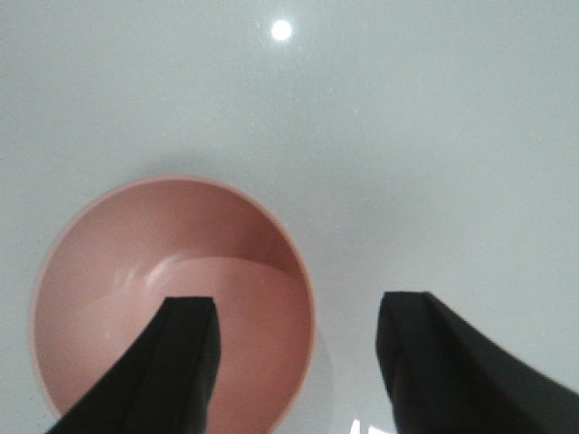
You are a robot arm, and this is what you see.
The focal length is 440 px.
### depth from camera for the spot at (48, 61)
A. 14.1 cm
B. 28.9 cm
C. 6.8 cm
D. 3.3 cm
B

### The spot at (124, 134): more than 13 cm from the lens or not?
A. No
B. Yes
B

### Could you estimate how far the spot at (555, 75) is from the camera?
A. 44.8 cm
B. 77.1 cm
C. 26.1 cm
C

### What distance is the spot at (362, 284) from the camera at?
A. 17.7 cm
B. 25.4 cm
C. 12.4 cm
B

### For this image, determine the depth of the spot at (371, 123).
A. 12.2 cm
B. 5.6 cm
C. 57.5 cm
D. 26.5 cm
D

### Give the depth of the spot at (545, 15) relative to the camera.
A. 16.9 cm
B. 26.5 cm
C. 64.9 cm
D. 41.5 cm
B

